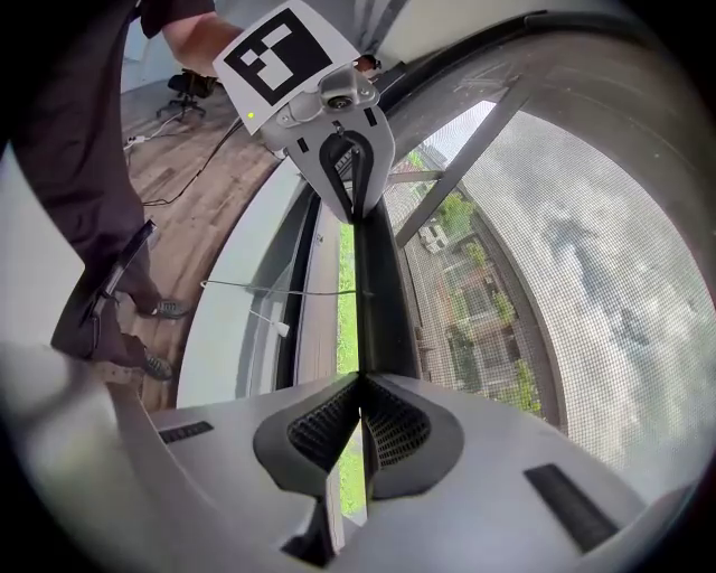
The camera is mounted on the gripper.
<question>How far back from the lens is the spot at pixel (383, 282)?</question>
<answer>133mm</answer>
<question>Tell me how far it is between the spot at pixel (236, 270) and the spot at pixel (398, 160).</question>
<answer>1167mm</answer>
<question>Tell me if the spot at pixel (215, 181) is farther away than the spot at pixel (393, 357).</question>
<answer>yes</answer>
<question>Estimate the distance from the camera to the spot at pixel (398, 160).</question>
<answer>389mm</answer>
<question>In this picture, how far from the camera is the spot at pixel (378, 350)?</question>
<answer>118mm</answer>
